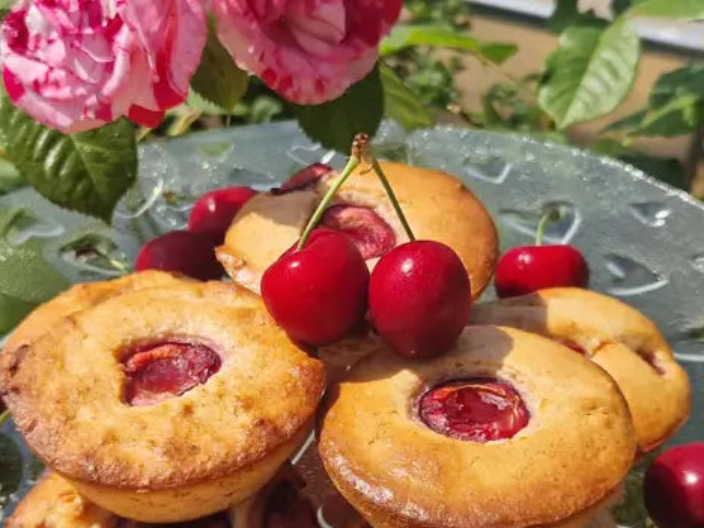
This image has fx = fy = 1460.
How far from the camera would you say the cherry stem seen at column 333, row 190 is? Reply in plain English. That's 12.4in.
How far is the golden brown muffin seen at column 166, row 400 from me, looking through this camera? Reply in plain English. Roughly 12.6in from the viewpoint.
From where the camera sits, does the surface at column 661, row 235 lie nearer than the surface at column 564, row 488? No.
